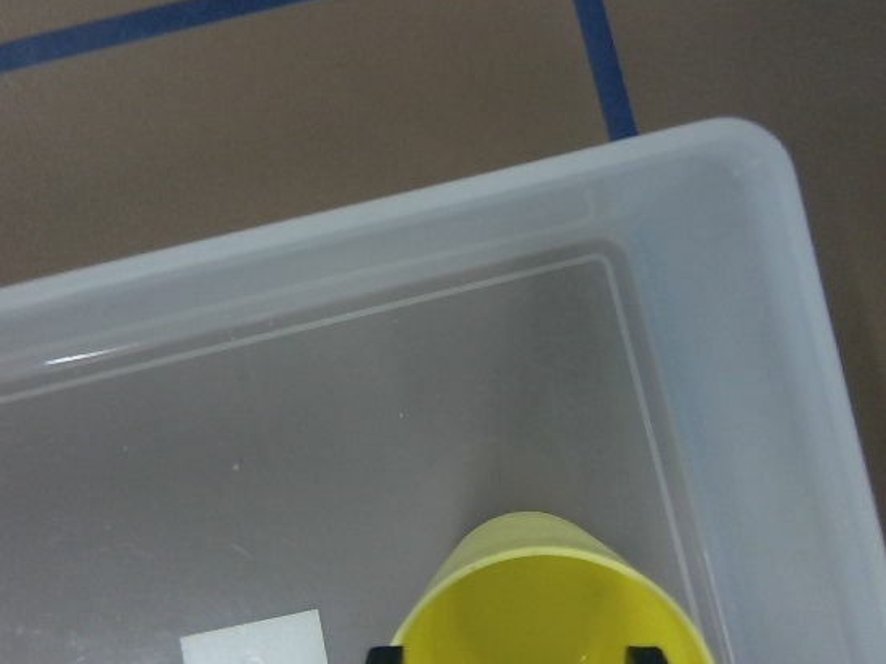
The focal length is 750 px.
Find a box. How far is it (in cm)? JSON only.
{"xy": [751, 295], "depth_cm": 17.2}
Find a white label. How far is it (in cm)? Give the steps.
Position in the image: (256, 640)
Endpoints: (188, 636), (321, 636)
Span in the image = 321 - 188 = 133 px
True span ~ 4.3 cm
Depth = focal length * true span / span in the image = 750 * 4.3 / 133 = 24.2 cm
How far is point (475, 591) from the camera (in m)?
0.231
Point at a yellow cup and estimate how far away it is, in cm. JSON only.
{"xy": [543, 600], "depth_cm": 23.1}
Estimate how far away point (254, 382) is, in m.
0.245
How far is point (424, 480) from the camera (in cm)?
24.5
